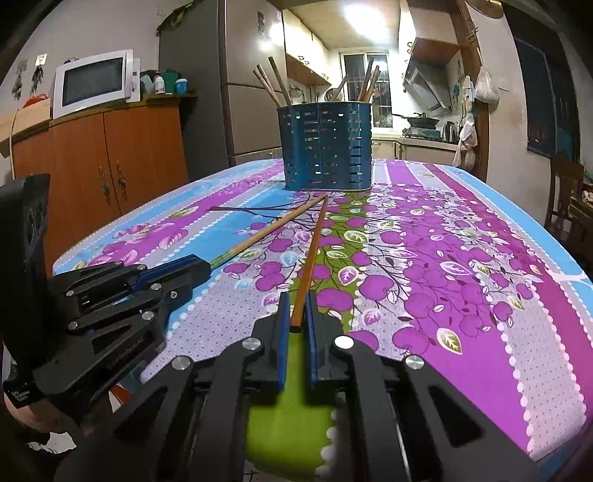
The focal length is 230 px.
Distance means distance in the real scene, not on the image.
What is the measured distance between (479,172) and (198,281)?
1.66m

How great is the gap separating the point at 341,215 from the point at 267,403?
0.705 feet

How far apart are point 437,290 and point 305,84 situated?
11.952ft

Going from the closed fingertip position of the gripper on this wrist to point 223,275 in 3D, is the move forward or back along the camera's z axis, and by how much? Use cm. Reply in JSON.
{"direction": "forward", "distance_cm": 4.0}

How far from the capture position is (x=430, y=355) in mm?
90

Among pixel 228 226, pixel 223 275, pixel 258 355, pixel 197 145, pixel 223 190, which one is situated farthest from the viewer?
pixel 197 145

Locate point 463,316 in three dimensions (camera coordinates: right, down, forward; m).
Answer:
(0.101, 0.043, 0.106)

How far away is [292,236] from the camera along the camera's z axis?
0.719ft

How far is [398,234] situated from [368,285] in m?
0.09

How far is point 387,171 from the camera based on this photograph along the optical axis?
48.6cm

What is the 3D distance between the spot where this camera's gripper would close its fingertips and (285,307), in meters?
0.02

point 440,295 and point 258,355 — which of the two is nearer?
point 258,355

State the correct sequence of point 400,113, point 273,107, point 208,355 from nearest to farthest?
point 208,355
point 273,107
point 400,113

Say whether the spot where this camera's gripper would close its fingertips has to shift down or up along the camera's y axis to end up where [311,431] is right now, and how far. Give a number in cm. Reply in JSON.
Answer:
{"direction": "down", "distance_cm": 3.6}

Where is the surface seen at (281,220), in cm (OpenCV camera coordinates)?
(-1.8, -2.7, 24.6)

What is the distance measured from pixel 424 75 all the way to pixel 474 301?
8.030 feet

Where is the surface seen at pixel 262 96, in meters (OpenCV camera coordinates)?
(-0.186, -0.780, 1.005)

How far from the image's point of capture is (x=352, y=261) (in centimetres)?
17.2

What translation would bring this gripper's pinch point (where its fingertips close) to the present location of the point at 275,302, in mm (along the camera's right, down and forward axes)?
(-15, -1, 10)

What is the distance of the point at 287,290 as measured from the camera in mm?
150

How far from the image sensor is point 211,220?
28.3 cm

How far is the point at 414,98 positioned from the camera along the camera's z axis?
2.48 meters

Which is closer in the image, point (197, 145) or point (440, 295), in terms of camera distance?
point (440, 295)

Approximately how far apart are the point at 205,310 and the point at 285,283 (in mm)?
58

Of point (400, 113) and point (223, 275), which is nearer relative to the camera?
point (223, 275)

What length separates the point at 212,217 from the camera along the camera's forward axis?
29.3 cm

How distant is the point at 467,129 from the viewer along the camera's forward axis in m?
1.04
